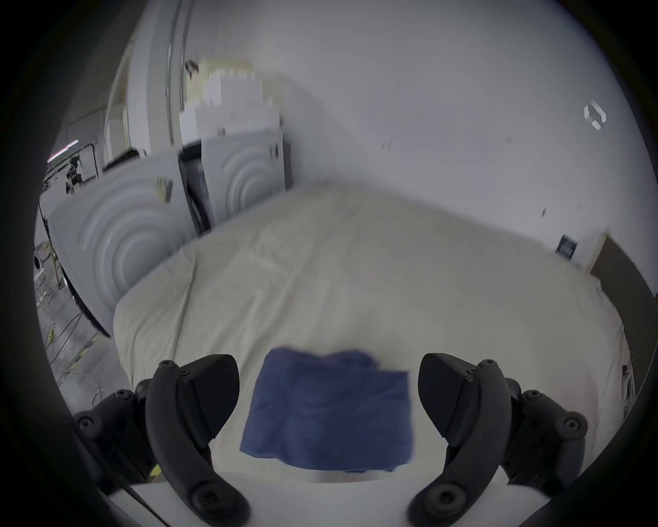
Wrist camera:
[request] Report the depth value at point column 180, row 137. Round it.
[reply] Roughly 60 centimeters from the viewpoint.
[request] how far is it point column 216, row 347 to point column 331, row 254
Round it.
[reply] About 36 centimeters apart.
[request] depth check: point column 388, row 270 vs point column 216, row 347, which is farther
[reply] Point column 388, row 270 is further away.
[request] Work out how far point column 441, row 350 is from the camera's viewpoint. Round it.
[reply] Somewhere near 30 centimeters.
